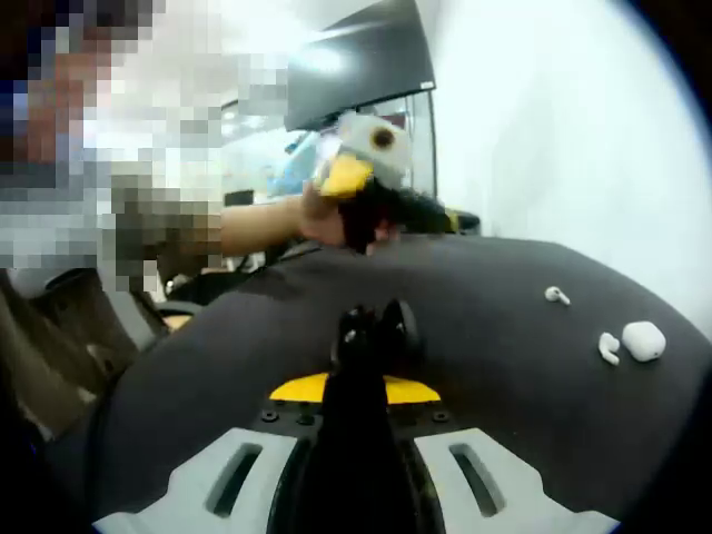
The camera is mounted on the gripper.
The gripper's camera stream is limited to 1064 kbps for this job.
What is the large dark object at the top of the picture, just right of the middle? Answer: It is a wall-mounted screen, like a TV or monitor.
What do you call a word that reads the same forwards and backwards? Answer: A palindrome
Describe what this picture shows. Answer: A person's arm reaches over a dark table holding a blurry white, yellow and black device, with white earbuds and a small white case on the right and a gripper in the foreground.
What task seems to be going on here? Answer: Possibly handling earbuds and their case
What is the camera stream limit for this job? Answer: 1064 kbps
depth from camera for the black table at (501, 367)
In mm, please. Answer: Maybe 121 millimeters.
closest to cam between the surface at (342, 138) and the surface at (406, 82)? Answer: Looks like the surface at (342, 138).
